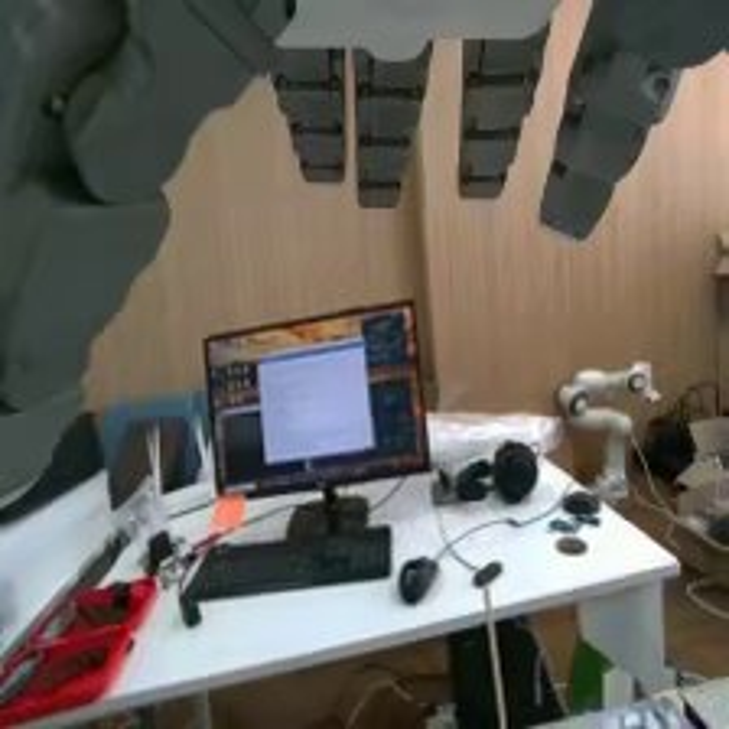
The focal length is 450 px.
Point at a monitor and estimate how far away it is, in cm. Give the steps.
Position in the image: (320, 405)
Edges: (210, 416), (419, 390)
Span in pixels = √((419 - 210)² + (416 - 390)²) = 211 px
Real span ≈ 52.5 cm
Distance = focal length × real span / span in pixels = 450 × 52.5 / 211 = 112.0 cm
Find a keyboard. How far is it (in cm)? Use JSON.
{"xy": [291, 561], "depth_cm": 96.1}
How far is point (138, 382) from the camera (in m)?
2.644
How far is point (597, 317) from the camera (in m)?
2.666
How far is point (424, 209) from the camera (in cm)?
249.7
